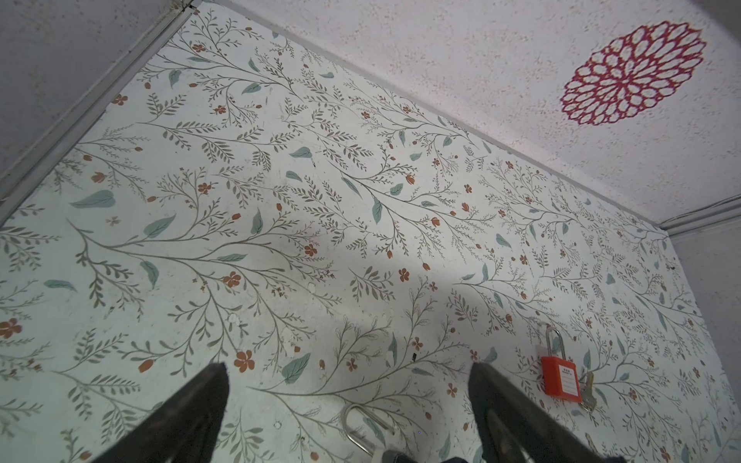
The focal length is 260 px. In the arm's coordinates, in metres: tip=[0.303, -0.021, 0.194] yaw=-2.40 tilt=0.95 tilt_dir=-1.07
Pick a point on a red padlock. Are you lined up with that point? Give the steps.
Red padlock: pixel (559, 370)
Spot straight below the gripper: (284, 367)
Error right in the image ≈ 0.359 m
Error up in the image ≈ -0.009 m
Image right, in the arm's axes = (cos(yaw), sin(yaw)) = (cos(-2.40), sin(-2.40)) = (-0.737, -0.675)
Image up, in the arm's axes = (-sin(yaw), cos(yaw)) = (0.675, -0.737)
Move = error right * image right + error up * image up = 0.359 * (-0.737, -0.675) + (-0.009) * (0.675, -0.737) = (-0.271, -0.236) m
Target = tip + move = (0.303, -0.021) + (-0.271, -0.236) = (0.032, -0.257) m
Length of the move = sqrt((-0.271)^2 + (-0.236)^2) = 0.359 m
Lined up (within 0.02 m)? 0.359 >= 0.02, so no
